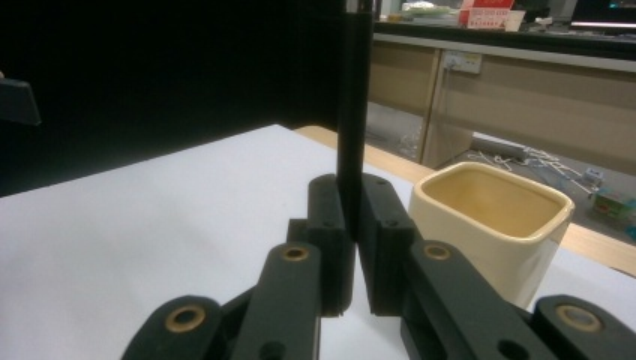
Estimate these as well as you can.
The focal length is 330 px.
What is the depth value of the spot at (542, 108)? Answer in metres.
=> 1.3
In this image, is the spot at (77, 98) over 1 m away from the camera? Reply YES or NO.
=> NO
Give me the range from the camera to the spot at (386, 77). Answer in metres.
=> 1.7
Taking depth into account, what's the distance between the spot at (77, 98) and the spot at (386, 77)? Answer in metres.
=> 1.4
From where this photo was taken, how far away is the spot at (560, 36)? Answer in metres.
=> 0.8
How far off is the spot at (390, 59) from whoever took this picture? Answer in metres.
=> 1.6
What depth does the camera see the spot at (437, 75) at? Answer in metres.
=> 1.5
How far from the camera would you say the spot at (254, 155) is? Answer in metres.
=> 0.5
